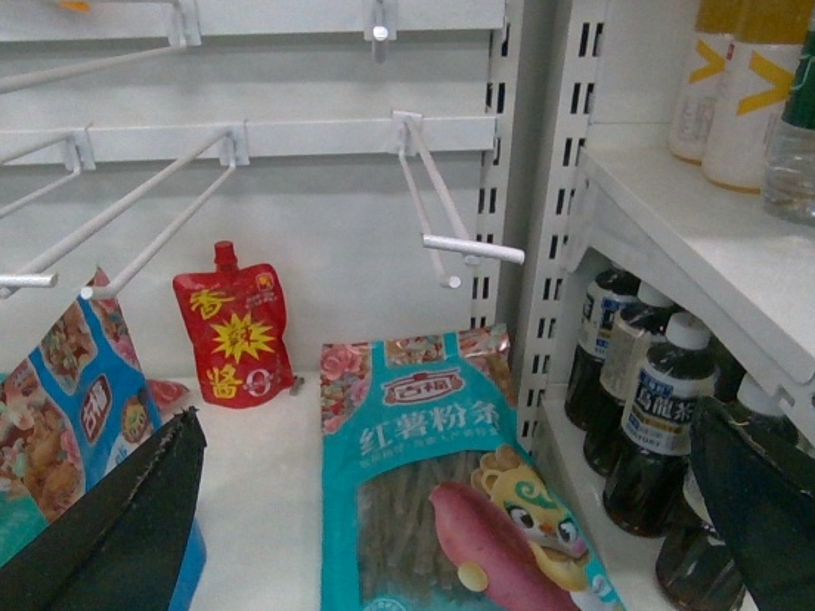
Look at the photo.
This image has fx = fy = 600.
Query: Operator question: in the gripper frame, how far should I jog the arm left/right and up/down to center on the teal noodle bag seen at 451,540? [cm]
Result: The gripper should go 3.4cm to the right and 27.8cm down.
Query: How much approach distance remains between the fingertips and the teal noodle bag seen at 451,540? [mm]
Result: Approx. 193mm.
